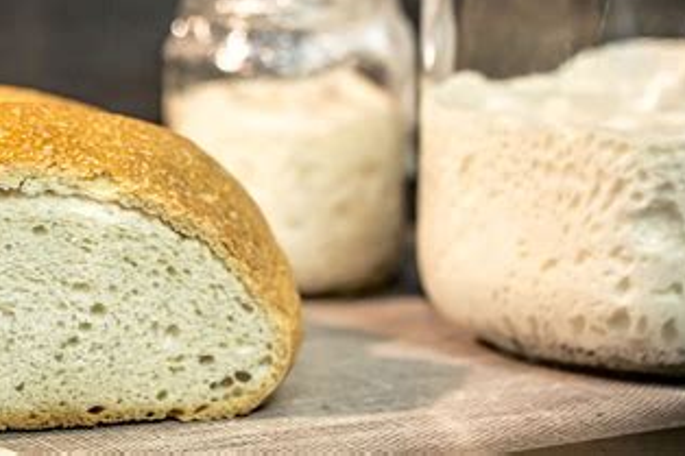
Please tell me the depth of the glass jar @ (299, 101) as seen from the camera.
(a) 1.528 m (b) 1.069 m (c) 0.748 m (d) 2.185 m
(b)
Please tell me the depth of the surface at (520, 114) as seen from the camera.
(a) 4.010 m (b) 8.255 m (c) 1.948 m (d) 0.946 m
(d)
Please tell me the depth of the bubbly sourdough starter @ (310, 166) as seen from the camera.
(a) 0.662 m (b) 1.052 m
(b)
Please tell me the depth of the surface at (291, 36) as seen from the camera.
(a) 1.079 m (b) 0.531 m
(a)
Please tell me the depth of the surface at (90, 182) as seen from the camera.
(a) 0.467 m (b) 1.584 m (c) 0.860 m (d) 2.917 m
(c)
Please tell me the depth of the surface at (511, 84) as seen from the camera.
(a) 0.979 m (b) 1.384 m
(a)
